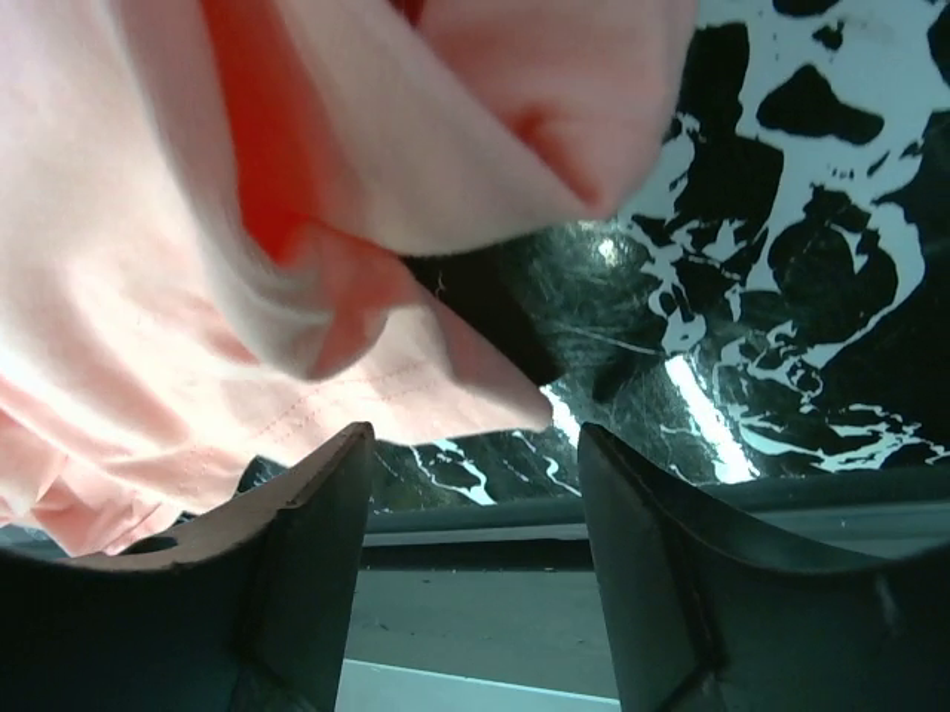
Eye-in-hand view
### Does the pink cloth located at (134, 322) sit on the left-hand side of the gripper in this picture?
yep

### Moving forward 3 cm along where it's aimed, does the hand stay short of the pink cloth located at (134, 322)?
nope

